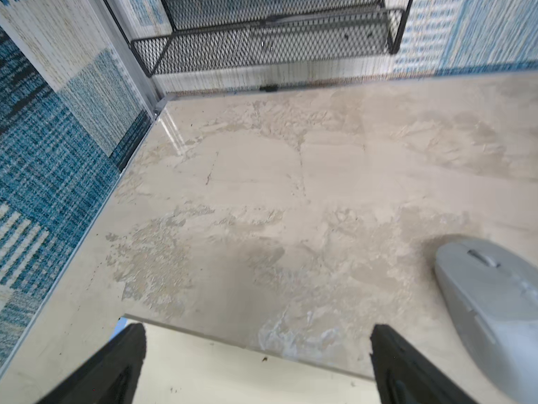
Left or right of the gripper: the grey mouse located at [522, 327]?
right
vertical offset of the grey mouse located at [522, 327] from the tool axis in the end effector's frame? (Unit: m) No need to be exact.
down 0.04m
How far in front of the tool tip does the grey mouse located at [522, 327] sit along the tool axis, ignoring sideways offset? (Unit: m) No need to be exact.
roughly 0.03m
